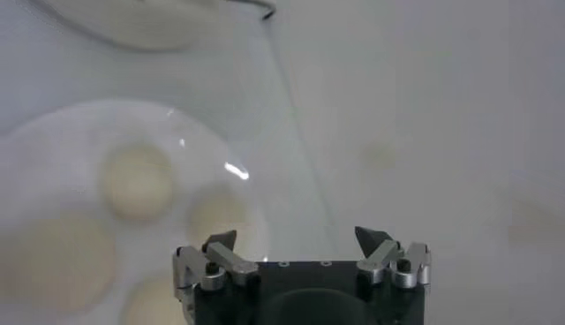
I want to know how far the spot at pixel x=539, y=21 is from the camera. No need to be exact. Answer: I'd estimate 37 centimeters.
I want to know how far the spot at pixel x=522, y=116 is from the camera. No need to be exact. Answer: I'd estimate 39 centimeters.
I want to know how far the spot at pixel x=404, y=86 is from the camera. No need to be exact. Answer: I'd estimate 47 centimeters.
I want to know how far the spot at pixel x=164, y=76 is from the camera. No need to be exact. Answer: I'd estimate 40 centimeters.
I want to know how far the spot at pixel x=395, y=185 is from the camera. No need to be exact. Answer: I'd estimate 50 centimeters.
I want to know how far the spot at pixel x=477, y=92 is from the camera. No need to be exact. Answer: I'd estimate 41 centimeters.
